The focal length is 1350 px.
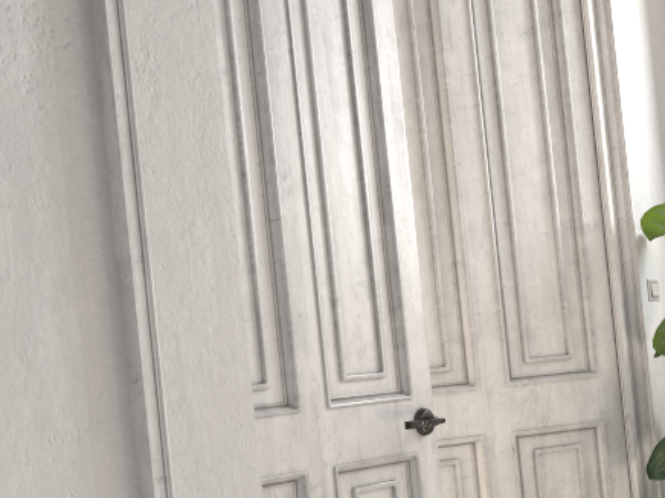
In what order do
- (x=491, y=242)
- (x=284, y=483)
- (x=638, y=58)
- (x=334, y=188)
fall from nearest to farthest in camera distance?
(x=284, y=483)
(x=334, y=188)
(x=491, y=242)
(x=638, y=58)

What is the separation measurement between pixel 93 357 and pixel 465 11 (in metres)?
2.23

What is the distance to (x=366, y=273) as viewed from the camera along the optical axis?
12.7ft

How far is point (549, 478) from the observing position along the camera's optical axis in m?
4.66

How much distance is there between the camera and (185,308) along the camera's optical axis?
3.26 m

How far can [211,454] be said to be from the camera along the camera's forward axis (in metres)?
3.25

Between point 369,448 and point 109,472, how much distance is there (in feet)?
3.17

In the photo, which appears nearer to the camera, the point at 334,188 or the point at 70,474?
the point at 70,474

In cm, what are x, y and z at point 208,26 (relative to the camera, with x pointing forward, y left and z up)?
(347, 32, 56)

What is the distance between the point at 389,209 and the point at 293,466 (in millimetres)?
869

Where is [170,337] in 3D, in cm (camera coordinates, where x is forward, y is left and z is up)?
(321, 39, -21)

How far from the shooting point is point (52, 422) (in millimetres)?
2902

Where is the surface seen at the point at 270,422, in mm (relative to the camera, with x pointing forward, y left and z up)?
(3458, 158, -446)

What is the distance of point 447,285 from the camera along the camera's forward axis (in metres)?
4.58

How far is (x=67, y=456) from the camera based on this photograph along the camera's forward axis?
2920mm

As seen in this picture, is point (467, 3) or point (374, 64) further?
point (467, 3)

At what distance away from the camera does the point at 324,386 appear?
3.64 metres

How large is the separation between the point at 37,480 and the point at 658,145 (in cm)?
314

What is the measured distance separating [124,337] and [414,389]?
1.13m

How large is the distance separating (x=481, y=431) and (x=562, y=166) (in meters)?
0.99

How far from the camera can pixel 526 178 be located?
478 centimetres

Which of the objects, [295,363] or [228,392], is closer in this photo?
[228,392]

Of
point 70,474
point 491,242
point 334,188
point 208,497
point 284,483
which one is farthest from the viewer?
point 491,242
